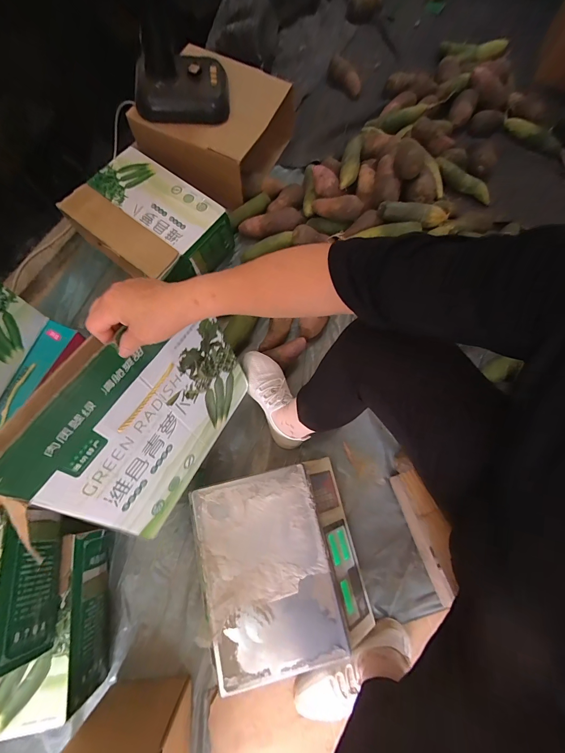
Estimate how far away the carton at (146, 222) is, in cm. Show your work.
Opposite edges: (96, 172), (215, 270)
Real size ≈ 41.3 cm
Size in pixels = √((215 - 96)² + (270 - 172)²) = 154 px
Focal length ≈ 320 px
Depth = focal length × real size / size in pixels = 320 × 41.3 / 154 = 85.8 cm
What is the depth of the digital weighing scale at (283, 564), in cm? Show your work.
Opposite edges: (247, 476), (300, 674)
Real size ≈ 41.0 cm
Size in pixels = √((300 - 247)² + (674 - 476)²) = 205 px
Depth = focal length × real size / size in pixels = 320 × 41.0 / 205 = 64.0 cm
